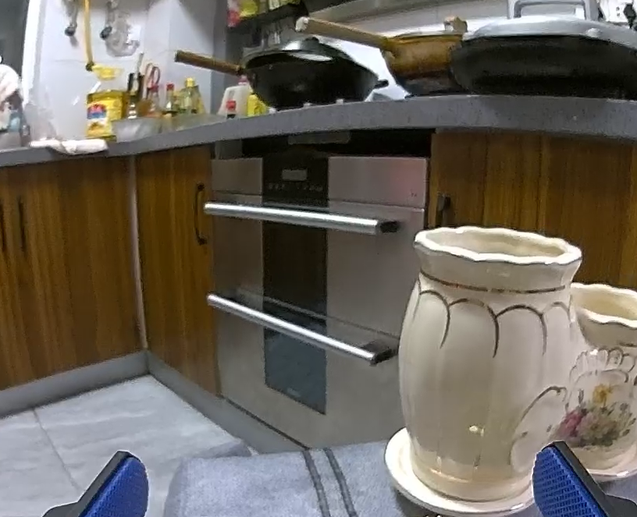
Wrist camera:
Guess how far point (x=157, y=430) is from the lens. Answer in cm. About 123.1 centimetres.
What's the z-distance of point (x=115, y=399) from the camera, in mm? About 1389 millimetres.
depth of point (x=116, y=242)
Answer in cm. About 144.1 centimetres.
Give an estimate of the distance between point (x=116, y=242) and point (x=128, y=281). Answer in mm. About 137 millimetres.
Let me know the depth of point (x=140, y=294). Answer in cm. About 152.6 centimetres.
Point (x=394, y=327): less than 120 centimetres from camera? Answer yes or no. Yes.
